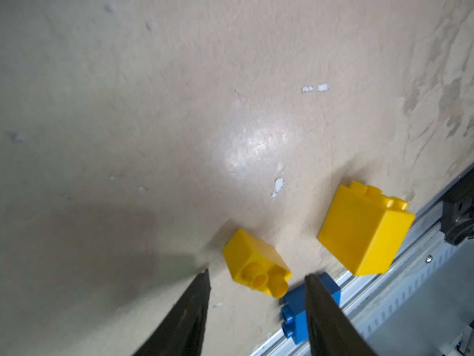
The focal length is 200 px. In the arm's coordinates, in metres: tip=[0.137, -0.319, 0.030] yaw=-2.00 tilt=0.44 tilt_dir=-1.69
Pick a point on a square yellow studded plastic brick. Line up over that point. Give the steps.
Square yellow studded plastic brick: pixel (367, 223)
Where the gripper would land: (256, 287)
Offset right in the picture ≈ 0.067 m
Offset up in the picture ≈ 0.016 m
Picture right, in the arm's axes = (cos(yaw), sin(yaw)) = (cos(-2.00), sin(-2.00)) = (-0.416, -0.909)
Picture up, in the arm's axes = (-sin(yaw), cos(yaw)) = (0.909, -0.416)
Move = offset right · picture right + offset up · picture up = 0.067 · (-0.416, -0.909) + 0.016 · (0.909, -0.416) = (-0.013, -0.068) m
Goal = tip + move = (0.137, -0.319) + (-0.013, -0.068) = (0.124, -0.387) m
Length of the move = √((-0.013)² + (-0.068)²) = 0.069 m
Lined up to begin with (within 0.02 m)? 0.069 ≥ 0.02, so no
